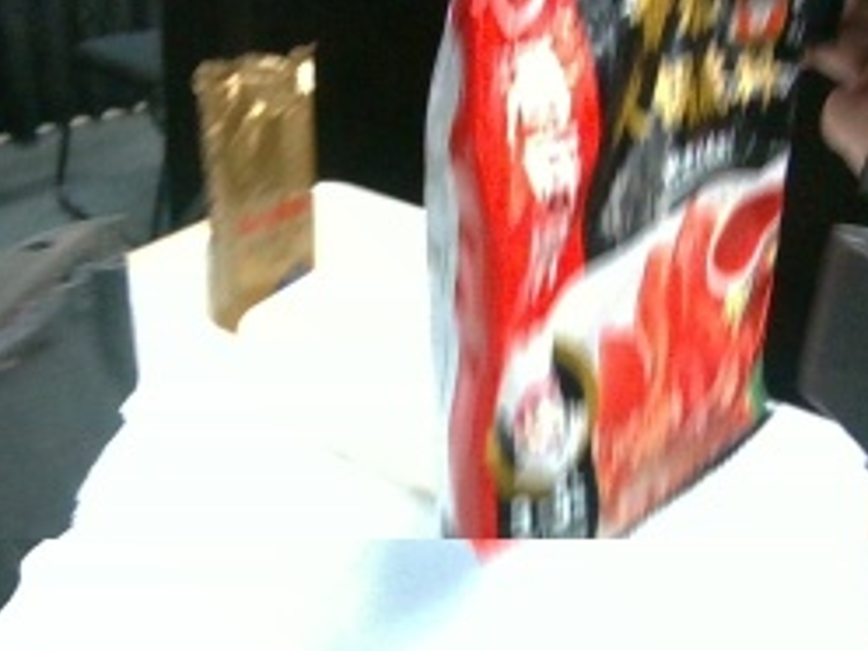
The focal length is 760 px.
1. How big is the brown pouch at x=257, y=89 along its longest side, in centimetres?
~14.2 cm
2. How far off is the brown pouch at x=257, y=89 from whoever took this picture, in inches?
~16.2 in
